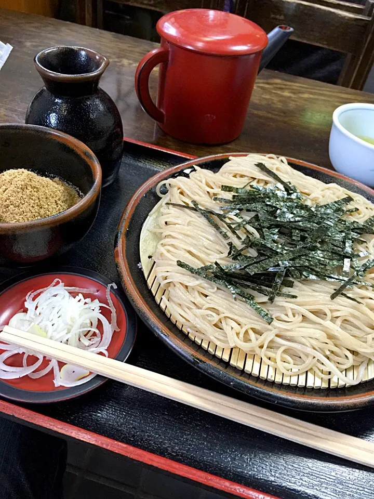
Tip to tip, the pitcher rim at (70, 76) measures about 6.0 cm.
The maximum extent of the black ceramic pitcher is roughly 12.5 cm.
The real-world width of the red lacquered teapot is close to 12.2 cm.
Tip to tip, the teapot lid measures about 11.1 cm.
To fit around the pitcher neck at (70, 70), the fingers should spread 4.2 cm.
